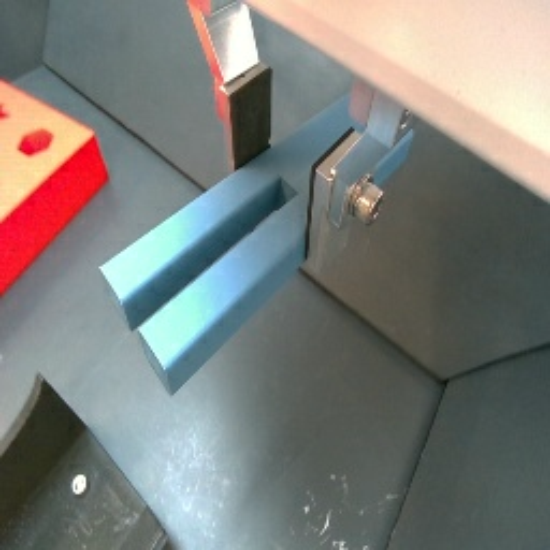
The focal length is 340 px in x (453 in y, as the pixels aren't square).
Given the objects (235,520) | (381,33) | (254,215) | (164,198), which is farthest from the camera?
(164,198)

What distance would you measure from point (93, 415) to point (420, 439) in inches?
10.53

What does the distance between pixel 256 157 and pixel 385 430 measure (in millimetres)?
212

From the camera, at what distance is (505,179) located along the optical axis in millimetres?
255

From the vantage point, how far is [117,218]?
1.222ft

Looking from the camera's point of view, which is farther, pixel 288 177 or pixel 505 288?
pixel 505 288

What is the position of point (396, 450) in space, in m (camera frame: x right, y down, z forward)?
(0.102, 0.106, 0.267)

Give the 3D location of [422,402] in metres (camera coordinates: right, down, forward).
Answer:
(0.132, 0.082, 0.286)

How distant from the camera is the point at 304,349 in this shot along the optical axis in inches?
12.03

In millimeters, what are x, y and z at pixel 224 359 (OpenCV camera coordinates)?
(-39, 57, 299)

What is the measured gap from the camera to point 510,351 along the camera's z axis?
262 millimetres

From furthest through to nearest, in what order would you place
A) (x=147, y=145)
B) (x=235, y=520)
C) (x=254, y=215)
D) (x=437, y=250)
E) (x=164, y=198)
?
1. (x=147, y=145)
2. (x=164, y=198)
3. (x=437, y=250)
4. (x=235, y=520)
5. (x=254, y=215)

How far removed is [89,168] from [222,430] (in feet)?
0.87

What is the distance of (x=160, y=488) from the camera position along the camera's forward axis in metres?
0.25

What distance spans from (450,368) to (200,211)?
0.821ft

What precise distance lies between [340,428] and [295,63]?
10.17 inches

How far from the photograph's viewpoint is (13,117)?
36.9 centimetres

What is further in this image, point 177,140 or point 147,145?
point 147,145

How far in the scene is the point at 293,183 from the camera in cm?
13.8

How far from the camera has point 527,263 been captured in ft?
0.83

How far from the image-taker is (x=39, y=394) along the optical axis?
0.21 m

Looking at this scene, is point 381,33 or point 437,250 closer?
point 381,33

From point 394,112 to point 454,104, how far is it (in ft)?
0.11
